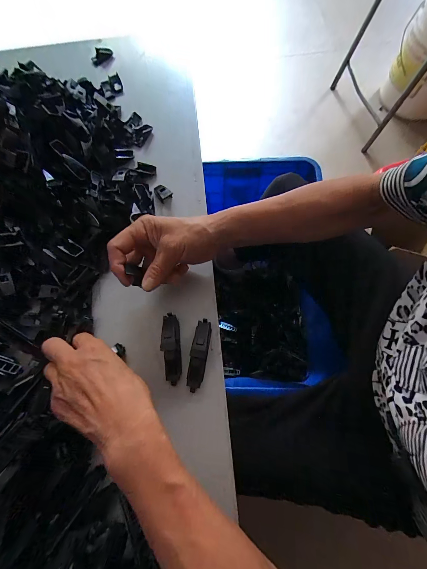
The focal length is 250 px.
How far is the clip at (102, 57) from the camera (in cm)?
47.2
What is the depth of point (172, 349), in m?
0.288
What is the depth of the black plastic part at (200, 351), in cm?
29.4
